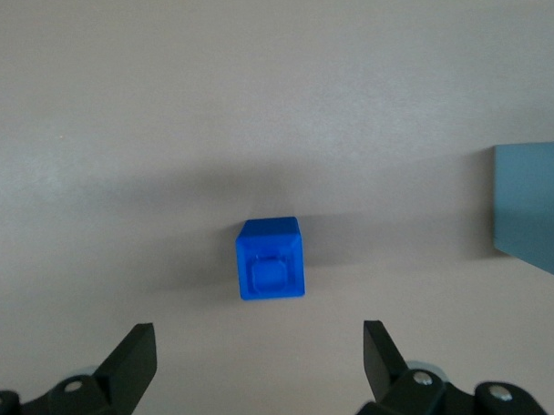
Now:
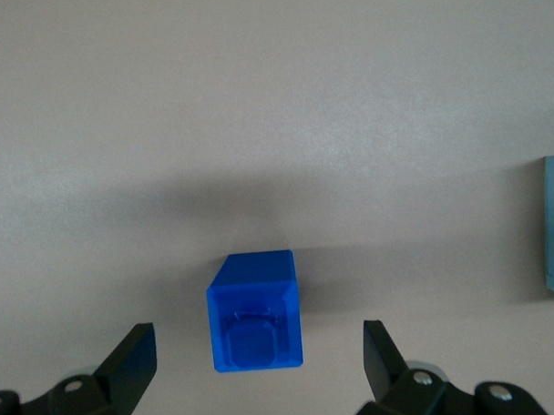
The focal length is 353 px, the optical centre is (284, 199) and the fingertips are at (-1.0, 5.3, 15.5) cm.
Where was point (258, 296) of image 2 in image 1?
[273, 245]
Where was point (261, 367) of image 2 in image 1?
[275, 294]
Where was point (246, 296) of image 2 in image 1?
[264, 244]
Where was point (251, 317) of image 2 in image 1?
[268, 258]
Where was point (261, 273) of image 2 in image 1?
[274, 230]
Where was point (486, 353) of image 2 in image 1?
[444, 299]
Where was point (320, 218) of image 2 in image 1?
[318, 192]
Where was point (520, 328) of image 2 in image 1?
[472, 278]
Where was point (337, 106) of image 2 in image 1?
[333, 103]
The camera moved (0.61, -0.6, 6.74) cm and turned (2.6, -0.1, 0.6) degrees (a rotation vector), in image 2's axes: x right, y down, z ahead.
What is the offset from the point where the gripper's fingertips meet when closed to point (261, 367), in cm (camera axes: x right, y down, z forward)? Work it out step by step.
In image 1: (275, 294)
Lens distortion: small
Without the rotation = (275, 294) rotated by (-2.6, 0.1, -0.6) degrees = (277, 311)
Shift in y = 311 − 367 = -56 px
Pixels from centre = 311 − 199 = 112 px
Depth = (focal length × move down − pixels from centre × move ahead) / shift = (353 × (-0.6) − 112 × 6.74) / (-56) = (-211.8 − 754.88) / (-56) = -966.68 / (-56) = 17.3 cm
Right of the camera = (x − centre x) × depth / focal length = (261 − 284) × 17.3 / 353 = -1.1 cm
Down from the camera = (y − centre y) × depth / focal length = (367 − 199) × 17.3 / 353 = 8.2 cm
From the fingertips = (right, down, depth) − fingertips = (-1.1, 8.2, 17.3) − (-1.0, 5.3, 15.5) = (-0.1, 2.9, 1.8) cm
Between the fingers? no
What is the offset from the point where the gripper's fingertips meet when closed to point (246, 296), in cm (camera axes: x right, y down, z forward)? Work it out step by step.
In image 1: (264, 244)
Lens distortion: small
Without the rotation = (264, 244) rotated by (-2.6, 0.1, -0.6) degrees = (265, 261)
Shift in y = 261 − 296 = -35 px
Pixels from centre = 261 − 199 = 62 px
Depth = (focal length × move down − pixels from centre × move ahead) / shift = (353 × (-0.6) − 62 × 6.74) / (-35) = (-211.8 − 417.88) / (-35) = -629.68 / (-35) = 18.0 cm
Right of the camera = (x − centre x) × depth / focal length = (246 − 284) × 18.0 / 353 = -1.9 cm
Down from the camera = (y − centre y) × depth / focal length = (296 − 199) × 18.0 / 353 = 4.9 cm
From the fingertips = (right, down, depth) − fingertips = (-1.9, 4.9, 18.0) − (-1.0, 5.3, 15.5) = (-0.9, -0.4, 2.5) cm
Between the fingers? no
